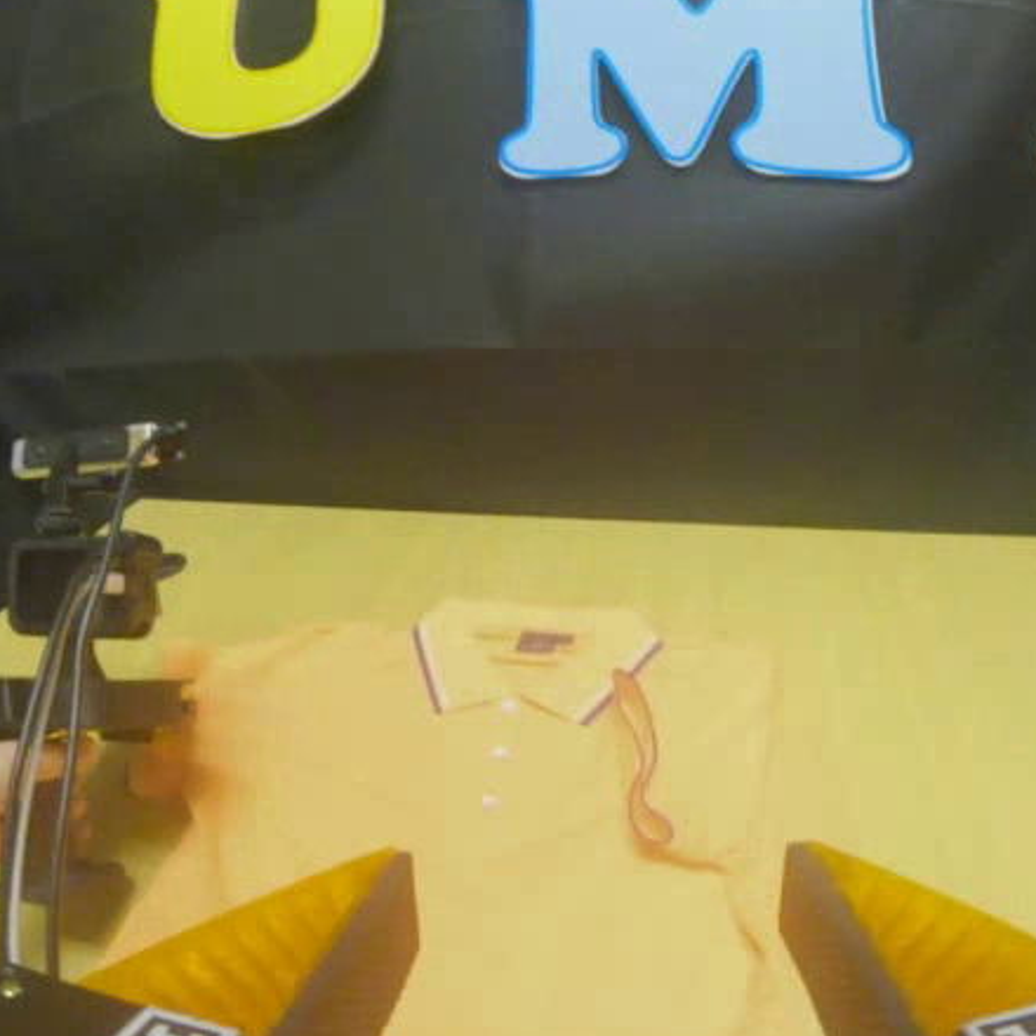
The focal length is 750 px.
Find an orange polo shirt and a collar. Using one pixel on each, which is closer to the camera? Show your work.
Orange polo shirt: pixel (568, 1027), depth ≈ 27.2 cm
Collar: pixel (507, 651), depth ≈ 52.3 cm
Depths: 27.2 < 52.3
Closer: orange polo shirt
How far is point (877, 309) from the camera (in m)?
0.599
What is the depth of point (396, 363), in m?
0.677
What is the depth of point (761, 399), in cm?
65.5
